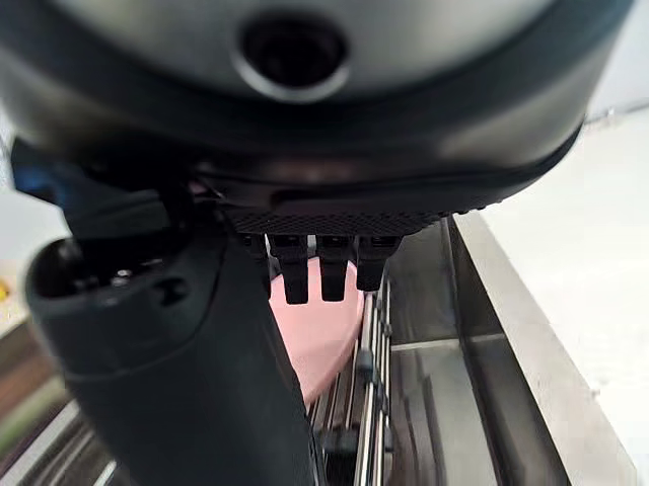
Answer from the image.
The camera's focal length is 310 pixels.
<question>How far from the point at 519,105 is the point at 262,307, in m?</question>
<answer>~0.061 metres</answer>
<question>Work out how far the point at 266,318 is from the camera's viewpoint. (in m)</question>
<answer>~0.071 metres</answer>
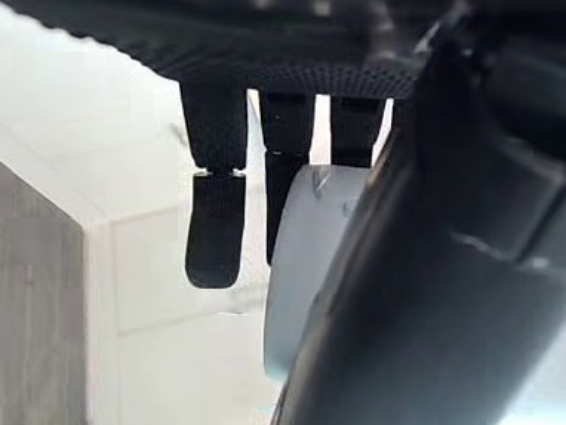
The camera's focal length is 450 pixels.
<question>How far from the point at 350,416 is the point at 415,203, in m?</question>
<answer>~0.041 metres</answer>
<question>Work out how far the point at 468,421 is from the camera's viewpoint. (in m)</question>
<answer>~0.070 metres</answer>
